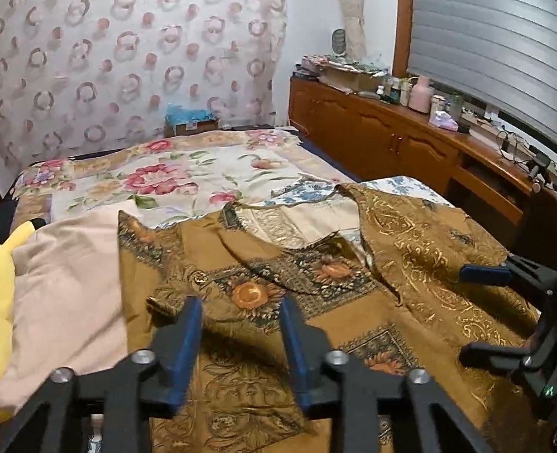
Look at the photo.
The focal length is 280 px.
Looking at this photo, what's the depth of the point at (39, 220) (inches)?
19.6 in

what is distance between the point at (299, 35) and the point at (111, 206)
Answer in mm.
2230 mm

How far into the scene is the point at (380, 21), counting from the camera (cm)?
155.0 cm

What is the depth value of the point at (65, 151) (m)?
1.477 m

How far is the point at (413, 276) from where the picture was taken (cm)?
30.7 cm

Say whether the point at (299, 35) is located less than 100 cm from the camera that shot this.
no

